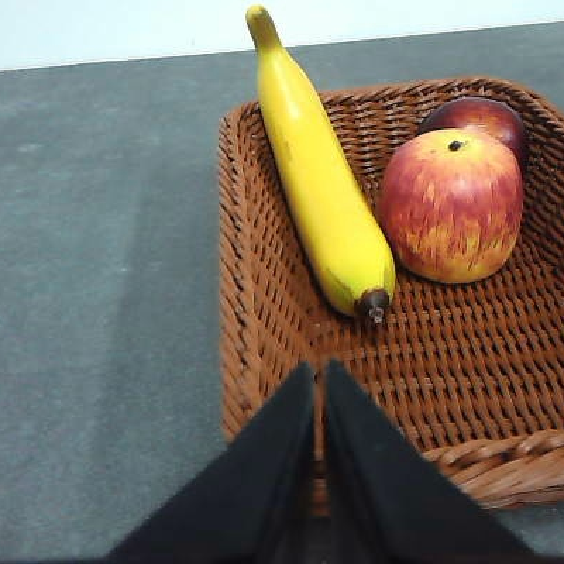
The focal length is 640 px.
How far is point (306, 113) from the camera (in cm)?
36.2
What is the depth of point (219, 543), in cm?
6.9
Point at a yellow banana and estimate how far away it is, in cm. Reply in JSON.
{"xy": [344, 243], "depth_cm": 28.7}
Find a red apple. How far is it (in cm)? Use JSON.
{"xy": [451, 186], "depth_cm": 29.1}
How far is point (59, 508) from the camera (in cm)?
23.7
